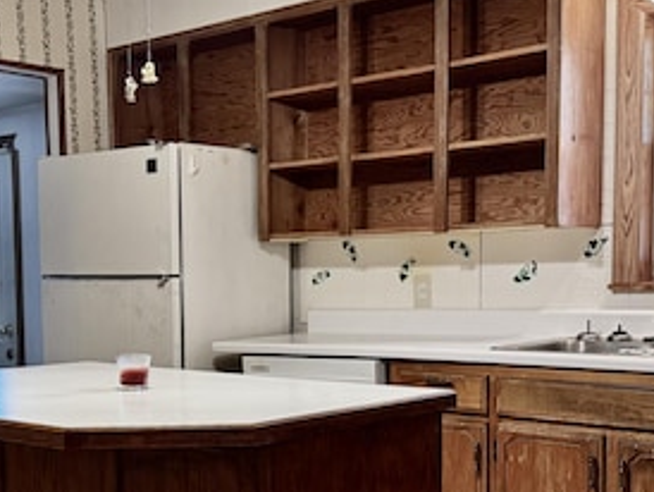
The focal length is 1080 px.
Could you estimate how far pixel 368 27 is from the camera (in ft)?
14.9

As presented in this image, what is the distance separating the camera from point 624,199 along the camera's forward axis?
390 centimetres

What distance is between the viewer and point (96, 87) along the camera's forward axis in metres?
5.12

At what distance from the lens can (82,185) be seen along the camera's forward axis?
4514mm

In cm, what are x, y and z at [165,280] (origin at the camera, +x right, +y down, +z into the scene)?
(-63, 14, 422)

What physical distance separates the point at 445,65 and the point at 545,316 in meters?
0.97

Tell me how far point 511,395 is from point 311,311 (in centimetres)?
139

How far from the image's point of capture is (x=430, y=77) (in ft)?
13.9

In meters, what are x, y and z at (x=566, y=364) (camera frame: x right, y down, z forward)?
(0.72, 0.36, 3.32)

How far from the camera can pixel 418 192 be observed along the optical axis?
443 cm

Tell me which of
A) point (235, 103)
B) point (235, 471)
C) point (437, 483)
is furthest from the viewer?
point (235, 103)

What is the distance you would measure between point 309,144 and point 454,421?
5.41 feet

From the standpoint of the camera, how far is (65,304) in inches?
179

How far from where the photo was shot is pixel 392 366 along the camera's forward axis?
3717mm

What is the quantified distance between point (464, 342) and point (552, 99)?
34.5 inches

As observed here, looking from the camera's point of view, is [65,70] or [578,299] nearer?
[578,299]

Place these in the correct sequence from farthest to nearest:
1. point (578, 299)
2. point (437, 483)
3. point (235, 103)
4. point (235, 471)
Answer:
point (235, 103), point (578, 299), point (437, 483), point (235, 471)

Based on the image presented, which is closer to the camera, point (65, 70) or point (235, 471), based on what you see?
point (235, 471)

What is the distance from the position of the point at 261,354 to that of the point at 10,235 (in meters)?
2.75

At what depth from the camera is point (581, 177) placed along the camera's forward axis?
3876 millimetres

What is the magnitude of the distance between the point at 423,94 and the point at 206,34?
1044mm

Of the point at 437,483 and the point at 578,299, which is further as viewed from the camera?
the point at 578,299

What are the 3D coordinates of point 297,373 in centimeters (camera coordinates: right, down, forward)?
(-11, 47, 393)
